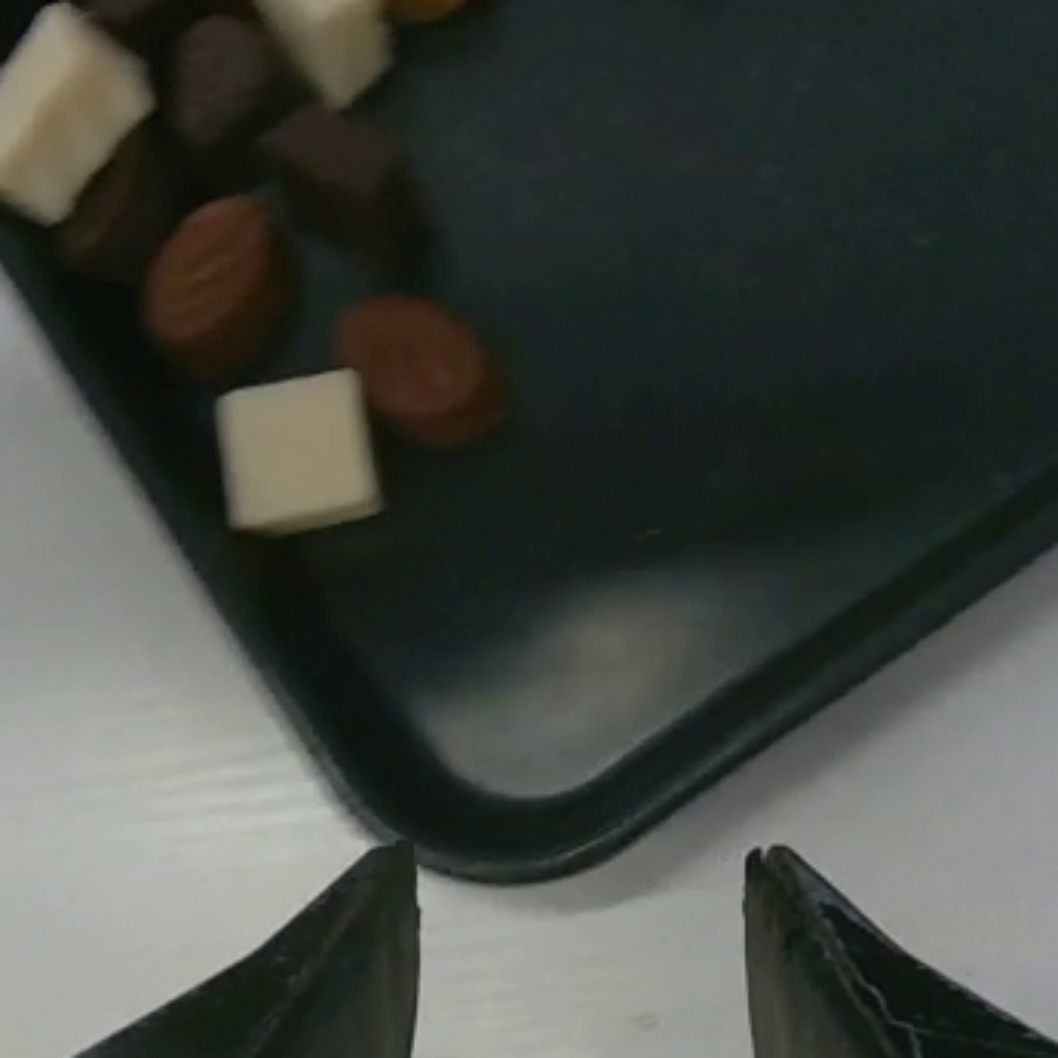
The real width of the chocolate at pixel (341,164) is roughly 0.9 in.
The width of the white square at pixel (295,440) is 1.1 in.
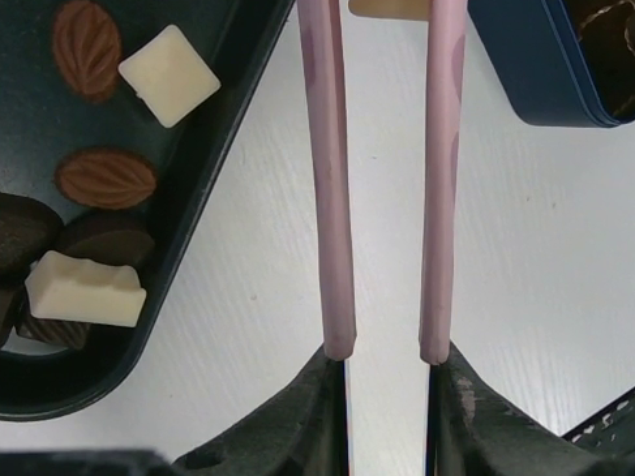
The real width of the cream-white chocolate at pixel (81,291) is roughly 0.9 in.
